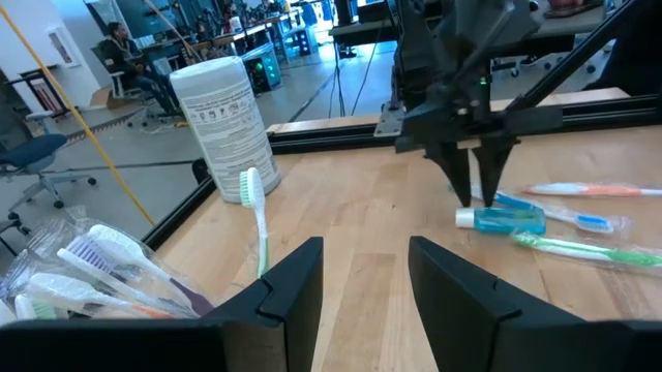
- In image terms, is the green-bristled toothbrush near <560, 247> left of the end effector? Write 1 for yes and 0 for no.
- 0
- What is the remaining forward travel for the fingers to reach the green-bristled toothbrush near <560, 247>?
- Approx. 19.4 centimetres.
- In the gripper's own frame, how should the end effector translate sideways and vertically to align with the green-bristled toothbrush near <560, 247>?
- Right 21.3 centimetres and down 11.1 centimetres.
